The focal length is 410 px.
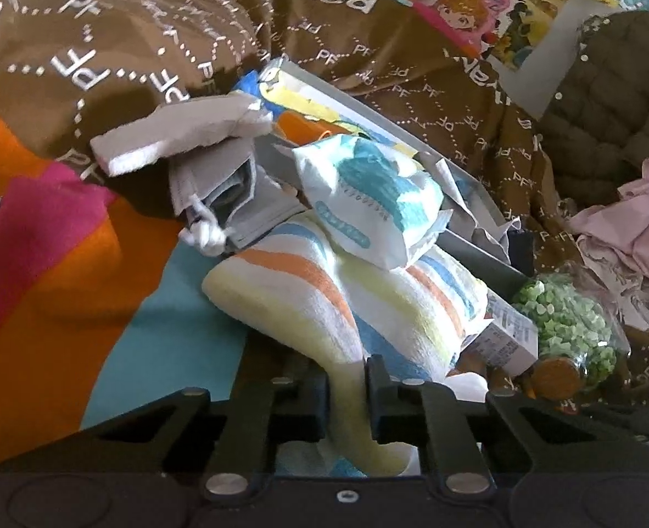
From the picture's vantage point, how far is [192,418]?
0.082 m

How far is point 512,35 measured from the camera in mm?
1046

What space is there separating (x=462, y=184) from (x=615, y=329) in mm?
320

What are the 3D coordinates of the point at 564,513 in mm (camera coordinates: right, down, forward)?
(35, 37, 45)

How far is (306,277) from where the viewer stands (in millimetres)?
150

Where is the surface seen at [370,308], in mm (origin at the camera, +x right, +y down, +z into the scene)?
(21, 20, 184)

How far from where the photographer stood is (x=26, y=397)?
9.5 cm

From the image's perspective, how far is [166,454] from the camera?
6.6 centimetres

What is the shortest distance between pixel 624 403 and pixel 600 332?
0.086 m

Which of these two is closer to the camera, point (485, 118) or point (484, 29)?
point (485, 118)

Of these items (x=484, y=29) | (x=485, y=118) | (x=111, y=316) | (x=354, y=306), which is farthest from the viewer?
(x=484, y=29)

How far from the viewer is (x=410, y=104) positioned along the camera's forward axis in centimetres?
65.5

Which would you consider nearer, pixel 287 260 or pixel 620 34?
pixel 287 260

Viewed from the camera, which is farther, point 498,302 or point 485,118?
point 485,118

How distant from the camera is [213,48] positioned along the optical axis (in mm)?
352

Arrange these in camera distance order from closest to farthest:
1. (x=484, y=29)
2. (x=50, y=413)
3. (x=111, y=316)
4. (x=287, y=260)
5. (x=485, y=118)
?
(x=50, y=413) < (x=111, y=316) < (x=287, y=260) < (x=485, y=118) < (x=484, y=29)

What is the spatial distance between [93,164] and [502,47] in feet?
4.189

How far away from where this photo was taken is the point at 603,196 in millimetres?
765

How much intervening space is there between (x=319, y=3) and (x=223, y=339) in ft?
2.412

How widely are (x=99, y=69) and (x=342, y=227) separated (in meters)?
0.181

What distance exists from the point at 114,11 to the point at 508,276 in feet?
1.352

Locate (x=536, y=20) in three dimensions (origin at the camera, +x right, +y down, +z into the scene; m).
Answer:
(0.657, -0.777, 1.003)

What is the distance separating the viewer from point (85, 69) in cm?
19.7
